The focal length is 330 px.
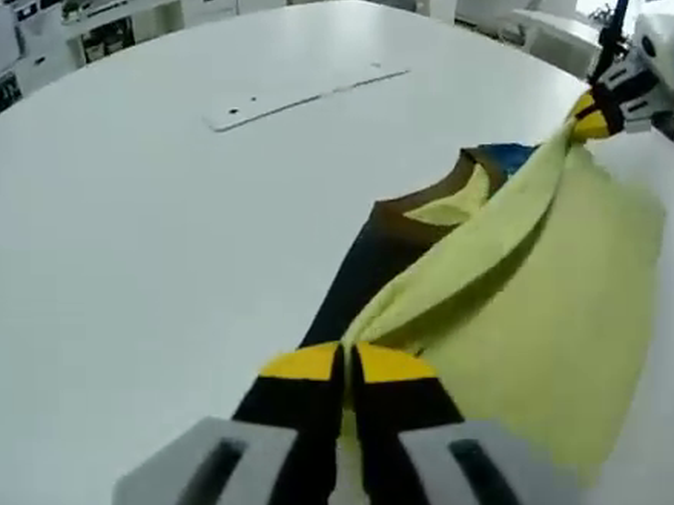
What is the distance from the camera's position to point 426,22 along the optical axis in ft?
2.234

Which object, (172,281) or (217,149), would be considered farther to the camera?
(217,149)

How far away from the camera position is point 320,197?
24.0 centimetres

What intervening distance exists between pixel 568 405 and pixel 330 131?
0.983ft

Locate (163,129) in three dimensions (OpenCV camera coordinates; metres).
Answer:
(-0.195, -0.130, 0.304)

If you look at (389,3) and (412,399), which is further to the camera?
(389,3)

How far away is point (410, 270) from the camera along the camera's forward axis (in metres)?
0.158

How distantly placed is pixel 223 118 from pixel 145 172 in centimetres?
10.8

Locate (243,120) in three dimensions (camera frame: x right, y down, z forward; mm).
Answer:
(-101, -137, 313)

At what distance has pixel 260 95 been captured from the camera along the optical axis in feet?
1.149

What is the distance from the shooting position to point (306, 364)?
0.331ft

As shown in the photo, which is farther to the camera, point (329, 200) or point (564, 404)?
point (329, 200)

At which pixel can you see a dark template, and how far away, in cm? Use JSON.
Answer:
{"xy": [370, 280], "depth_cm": 18.6}

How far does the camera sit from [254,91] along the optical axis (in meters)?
0.361

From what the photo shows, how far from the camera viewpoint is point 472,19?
3.655 m

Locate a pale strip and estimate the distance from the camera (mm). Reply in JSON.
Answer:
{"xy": [301, 95], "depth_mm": 351}

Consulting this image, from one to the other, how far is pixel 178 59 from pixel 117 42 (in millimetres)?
4273

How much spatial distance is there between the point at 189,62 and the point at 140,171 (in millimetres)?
329

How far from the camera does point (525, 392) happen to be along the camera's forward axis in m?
0.137
